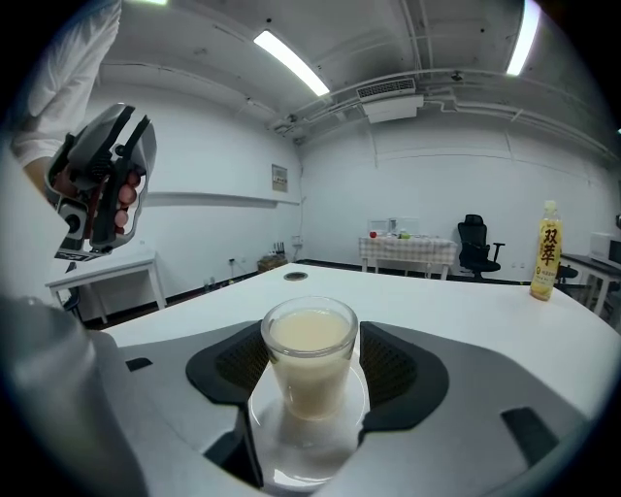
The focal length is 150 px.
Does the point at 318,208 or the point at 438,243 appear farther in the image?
the point at 318,208

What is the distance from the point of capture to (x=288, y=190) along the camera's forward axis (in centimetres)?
309.4

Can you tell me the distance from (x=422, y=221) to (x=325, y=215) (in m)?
1.92

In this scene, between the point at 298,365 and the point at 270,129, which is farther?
the point at 270,129

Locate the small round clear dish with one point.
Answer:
(311,458)

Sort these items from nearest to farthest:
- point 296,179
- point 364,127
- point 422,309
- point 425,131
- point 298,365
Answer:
point 298,365, point 422,309, point 425,131, point 364,127, point 296,179

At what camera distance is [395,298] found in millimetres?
251

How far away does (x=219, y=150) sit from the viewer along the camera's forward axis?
1810 millimetres

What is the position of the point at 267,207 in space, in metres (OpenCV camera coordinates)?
(-0.885, -0.833, 2.774)

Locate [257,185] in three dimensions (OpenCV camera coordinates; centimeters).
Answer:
(-99.7, -116.3, 247.3)

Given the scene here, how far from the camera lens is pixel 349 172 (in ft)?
8.87

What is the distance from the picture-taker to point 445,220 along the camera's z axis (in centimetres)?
190.5

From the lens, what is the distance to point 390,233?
200.6cm

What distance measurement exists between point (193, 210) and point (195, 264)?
79.1 cm

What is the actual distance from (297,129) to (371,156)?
1665 mm

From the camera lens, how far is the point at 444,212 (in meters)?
1.89

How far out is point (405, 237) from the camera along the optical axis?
1.45 meters

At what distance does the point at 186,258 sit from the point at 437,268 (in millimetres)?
3978
